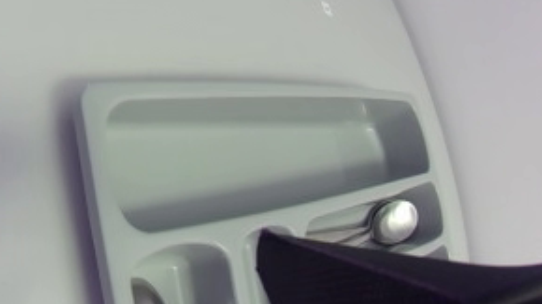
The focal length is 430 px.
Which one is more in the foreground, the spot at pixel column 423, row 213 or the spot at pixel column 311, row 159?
the spot at pixel column 311, row 159
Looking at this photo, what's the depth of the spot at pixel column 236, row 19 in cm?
36.0 cm
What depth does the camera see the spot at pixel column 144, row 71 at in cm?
27.1 cm
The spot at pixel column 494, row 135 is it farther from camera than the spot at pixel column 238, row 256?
yes
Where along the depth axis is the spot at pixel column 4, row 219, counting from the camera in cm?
17.9 cm
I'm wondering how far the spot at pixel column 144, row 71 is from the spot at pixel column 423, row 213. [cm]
31.5 cm
